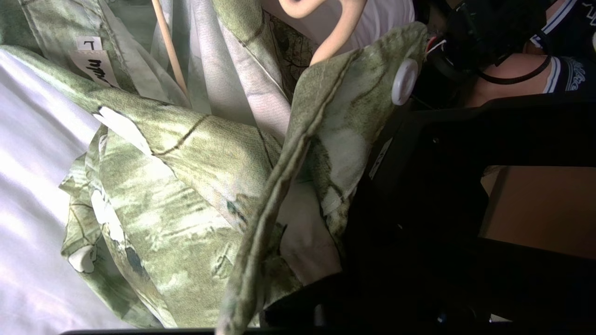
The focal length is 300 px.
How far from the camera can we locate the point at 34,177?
0.27m

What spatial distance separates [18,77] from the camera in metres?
0.27

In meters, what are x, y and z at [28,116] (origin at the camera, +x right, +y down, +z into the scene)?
(-0.245, -0.050, 0.271)

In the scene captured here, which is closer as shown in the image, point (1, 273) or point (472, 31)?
point (1, 273)

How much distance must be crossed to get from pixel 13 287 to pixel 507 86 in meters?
0.57

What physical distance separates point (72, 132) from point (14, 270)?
5.02 inches

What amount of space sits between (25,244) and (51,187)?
0.05m

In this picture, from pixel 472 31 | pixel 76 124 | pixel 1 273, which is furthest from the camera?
pixel 472 31

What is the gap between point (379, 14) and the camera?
1.691 feet

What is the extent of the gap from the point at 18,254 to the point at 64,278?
4.0cm

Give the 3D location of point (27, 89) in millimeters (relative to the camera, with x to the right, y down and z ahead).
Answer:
(-249, -75, 274)

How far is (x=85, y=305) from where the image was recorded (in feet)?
0.88

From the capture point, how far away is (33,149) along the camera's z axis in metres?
0.27

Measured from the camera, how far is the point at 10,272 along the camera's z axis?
24.9 centimetres

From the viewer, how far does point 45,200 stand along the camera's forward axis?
26.7 centimetres

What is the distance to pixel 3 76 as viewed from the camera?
0.27 m

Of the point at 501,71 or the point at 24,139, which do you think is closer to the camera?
the point at 24,139
